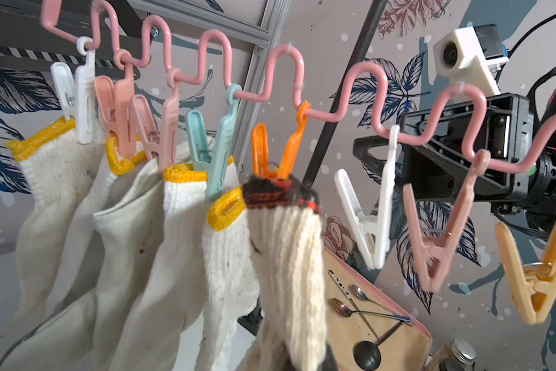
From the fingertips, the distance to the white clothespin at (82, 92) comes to 23.0 cm.
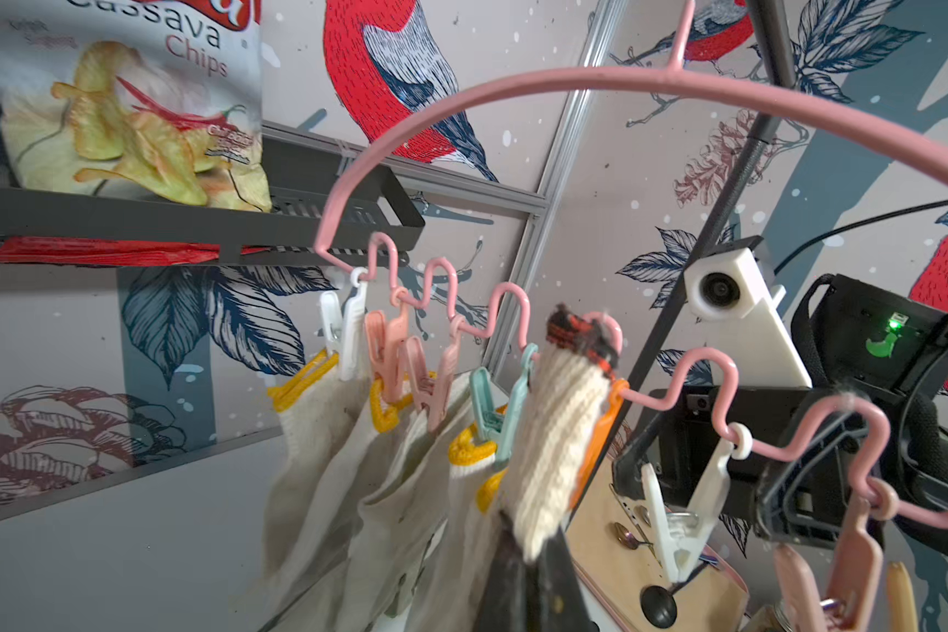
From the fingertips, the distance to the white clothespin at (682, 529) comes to 14.2 cm.
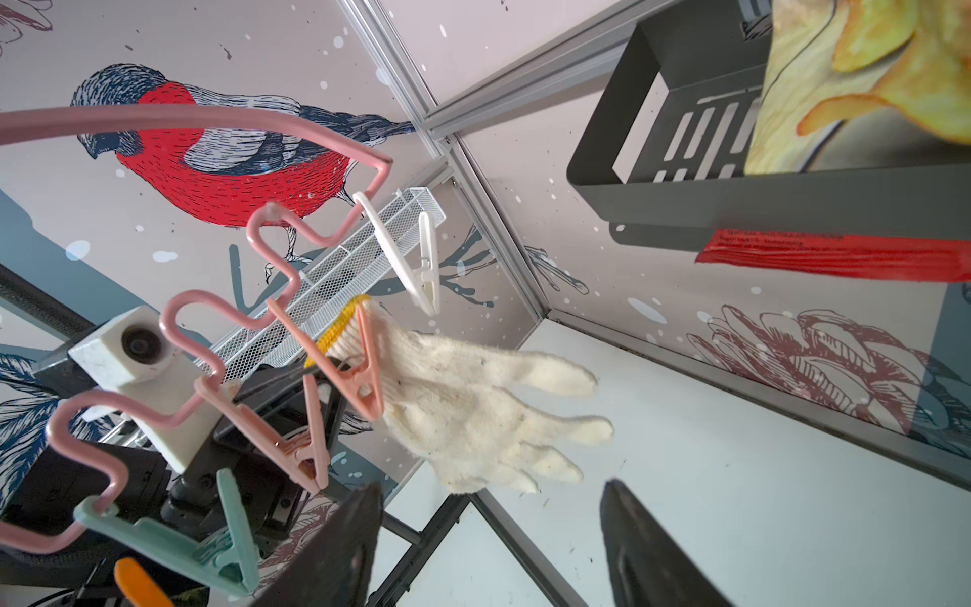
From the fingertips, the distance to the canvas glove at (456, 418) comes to 12.1 cm.
